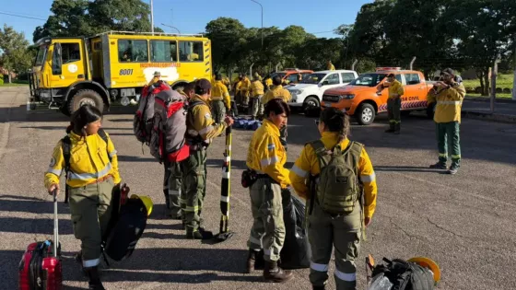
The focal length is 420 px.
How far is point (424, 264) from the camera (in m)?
3.146
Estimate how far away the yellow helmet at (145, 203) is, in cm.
392.0
